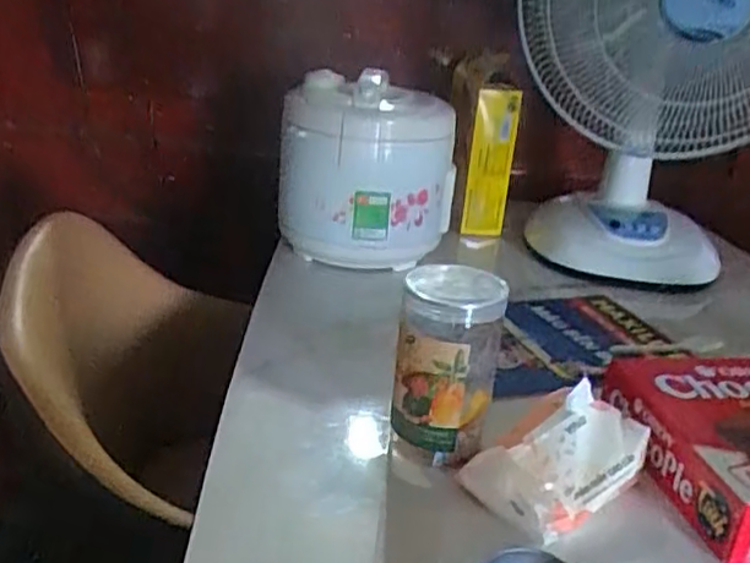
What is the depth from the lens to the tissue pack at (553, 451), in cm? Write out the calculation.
Edges: (499, 517), (628, 417)
True span parallel to the image plane ≈ 13.1 cm
Span in the image = √((628 - 499)² + (517 - 417)²) = 163 px
Focal length ≈ 770 px
Distance = focal length · true span / span in the image = 770 · 13.1 / 163 = 61.9 cm
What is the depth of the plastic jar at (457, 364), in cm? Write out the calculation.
Edges: (456, 264), (434, 465)
True span parallel to the image plane ≈ 17.1 cm
Span in the image = √((456 - 434)² + (465 - 264)²) = 202 px
Distance = focal length · true span / span in the image = 770 · 17.1 / 202 = 65.2 cm
